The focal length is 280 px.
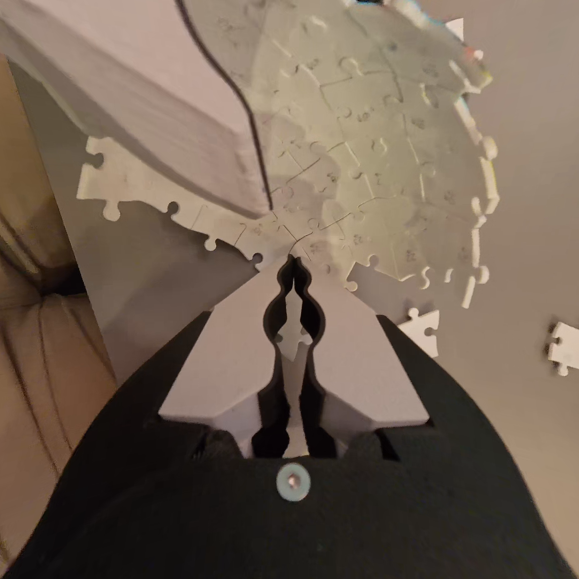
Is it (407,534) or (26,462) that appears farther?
(26,462)

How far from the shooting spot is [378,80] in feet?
0.224

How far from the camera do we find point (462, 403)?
0.220ft

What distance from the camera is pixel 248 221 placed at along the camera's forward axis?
0.142 meters

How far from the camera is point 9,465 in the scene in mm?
172

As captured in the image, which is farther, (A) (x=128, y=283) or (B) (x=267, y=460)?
(A) (x=128, y=283)

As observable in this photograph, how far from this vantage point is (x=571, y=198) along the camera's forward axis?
6.45 inches

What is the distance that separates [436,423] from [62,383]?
0.231m

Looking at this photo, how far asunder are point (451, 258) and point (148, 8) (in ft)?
0.298

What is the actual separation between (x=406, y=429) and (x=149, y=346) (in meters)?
0.136

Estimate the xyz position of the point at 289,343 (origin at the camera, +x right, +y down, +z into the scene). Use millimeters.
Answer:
(0, 30, 157)

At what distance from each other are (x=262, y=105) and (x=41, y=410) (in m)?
0.228

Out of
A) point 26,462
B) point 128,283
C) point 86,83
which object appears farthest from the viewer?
point 26,462

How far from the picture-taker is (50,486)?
0.594 ft

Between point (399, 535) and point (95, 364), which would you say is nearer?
point (399, 535)

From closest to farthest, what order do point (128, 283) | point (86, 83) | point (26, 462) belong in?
point (86, 83) < point (128, 283) < point (26, 462)

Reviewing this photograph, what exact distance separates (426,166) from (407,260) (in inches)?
1.42

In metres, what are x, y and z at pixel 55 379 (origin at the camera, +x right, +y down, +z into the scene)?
(-0.160, 0.062, 0.194)

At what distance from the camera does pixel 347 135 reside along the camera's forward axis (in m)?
0.087

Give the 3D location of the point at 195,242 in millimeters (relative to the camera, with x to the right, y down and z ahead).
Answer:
(-50, -25, 151)

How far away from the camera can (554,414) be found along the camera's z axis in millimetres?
170

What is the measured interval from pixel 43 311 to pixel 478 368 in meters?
0.309

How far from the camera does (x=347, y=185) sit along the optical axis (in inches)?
4.09
